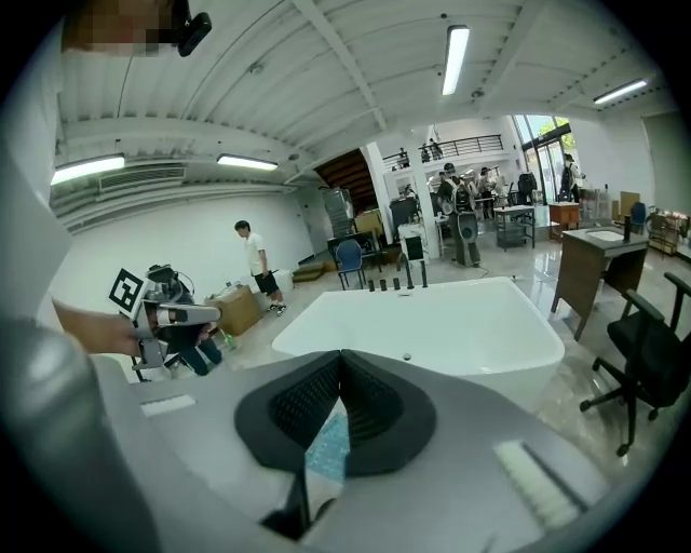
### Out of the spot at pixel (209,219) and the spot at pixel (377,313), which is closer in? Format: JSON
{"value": "spot at pixel (377,313)"}

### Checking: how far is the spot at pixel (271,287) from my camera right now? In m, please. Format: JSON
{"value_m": 2.58}

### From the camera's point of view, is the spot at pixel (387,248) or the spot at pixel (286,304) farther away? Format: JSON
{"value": "spot at pixel (387,248)"}

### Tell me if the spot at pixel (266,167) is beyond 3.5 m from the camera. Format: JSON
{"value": false}

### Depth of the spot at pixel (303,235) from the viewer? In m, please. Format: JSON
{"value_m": 5.09}

